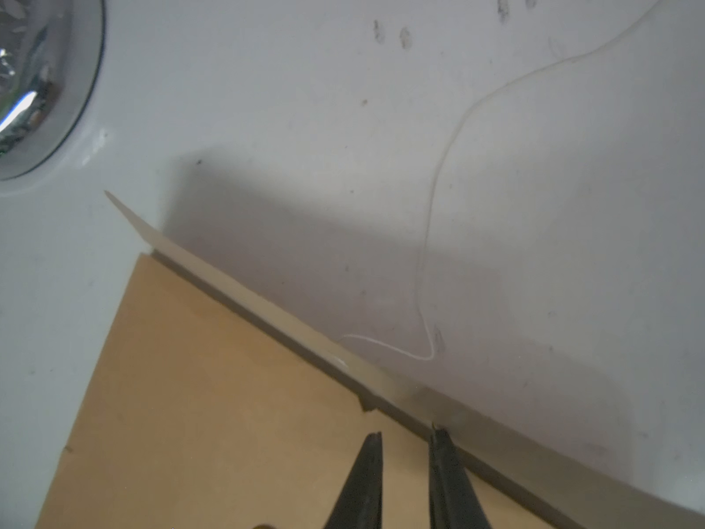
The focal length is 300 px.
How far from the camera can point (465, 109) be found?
118mm

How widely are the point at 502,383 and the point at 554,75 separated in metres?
0.11

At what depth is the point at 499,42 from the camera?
0.12 m

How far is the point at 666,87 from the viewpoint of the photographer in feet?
0.32

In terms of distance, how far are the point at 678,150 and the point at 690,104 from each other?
16 millimetres

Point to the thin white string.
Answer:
(427, 231)

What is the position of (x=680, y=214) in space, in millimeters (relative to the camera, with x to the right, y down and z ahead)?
(114, -16, 92)

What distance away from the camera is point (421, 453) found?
10.7 cm

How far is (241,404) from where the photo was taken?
13.4 cm

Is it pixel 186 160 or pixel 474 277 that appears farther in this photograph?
pixel 186 160

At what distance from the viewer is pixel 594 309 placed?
0.10 meters

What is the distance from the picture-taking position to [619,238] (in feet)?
0.32

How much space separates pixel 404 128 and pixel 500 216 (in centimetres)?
5.3

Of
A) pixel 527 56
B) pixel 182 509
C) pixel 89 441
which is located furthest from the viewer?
pixel 89 441

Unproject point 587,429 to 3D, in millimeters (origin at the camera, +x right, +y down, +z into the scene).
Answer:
(83, 54, 96)

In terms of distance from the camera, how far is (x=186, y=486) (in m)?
0.14

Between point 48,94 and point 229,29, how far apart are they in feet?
0.34

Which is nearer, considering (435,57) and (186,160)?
(435,57)
